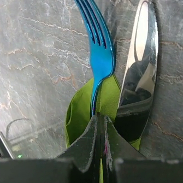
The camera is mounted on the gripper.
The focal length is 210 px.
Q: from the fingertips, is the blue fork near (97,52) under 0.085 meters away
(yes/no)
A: Yes.
